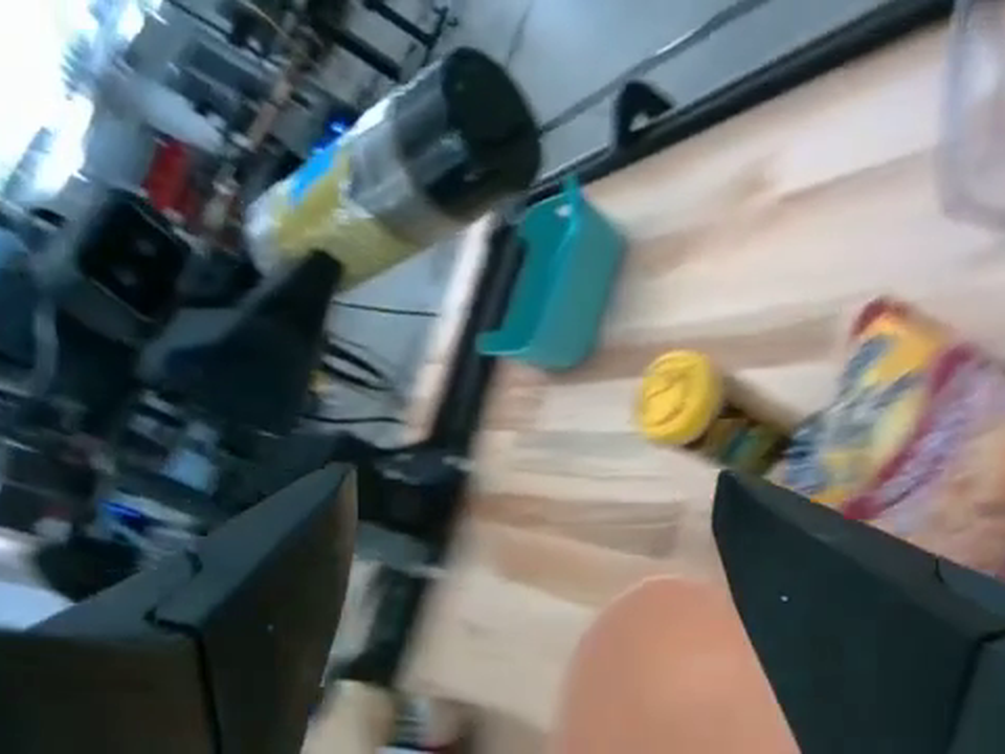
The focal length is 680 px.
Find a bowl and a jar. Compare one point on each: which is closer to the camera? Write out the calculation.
Bowl: pixel (664, 671), depth: about 36.1 cm
Jar: pixel (392, 170), depth: about 19.4 cm
Compare the depths: 19.4 < 36.1
Answer: jar
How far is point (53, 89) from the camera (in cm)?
373.1
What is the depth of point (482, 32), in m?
4.031
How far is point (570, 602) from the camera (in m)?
0.495
